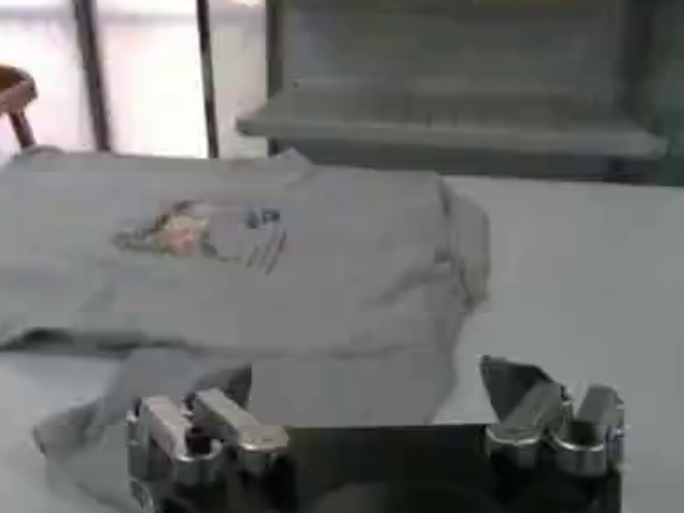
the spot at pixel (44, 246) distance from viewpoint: 0.52 metres.
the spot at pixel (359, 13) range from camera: 1.49 metres.
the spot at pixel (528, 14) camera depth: 1.42 metres.
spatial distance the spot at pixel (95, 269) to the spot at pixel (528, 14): 1.31 metres.
